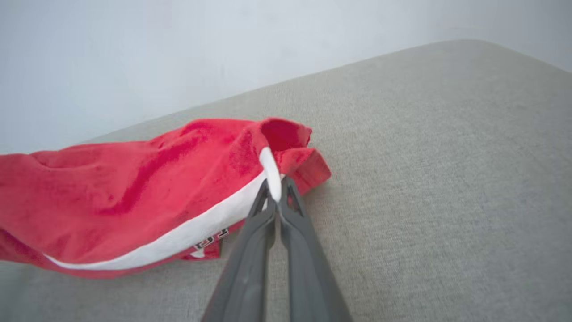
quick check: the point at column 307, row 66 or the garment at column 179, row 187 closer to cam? the garment at column 179, row 187
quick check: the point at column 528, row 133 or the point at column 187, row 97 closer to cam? the point at column 528, row 133
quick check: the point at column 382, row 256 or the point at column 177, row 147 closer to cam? the point at column 382, row 256
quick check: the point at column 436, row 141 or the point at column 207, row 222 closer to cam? the point at column 207, row 222
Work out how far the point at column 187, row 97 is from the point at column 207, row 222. 0.561 m
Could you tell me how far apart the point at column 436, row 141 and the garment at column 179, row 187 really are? 0.230 m
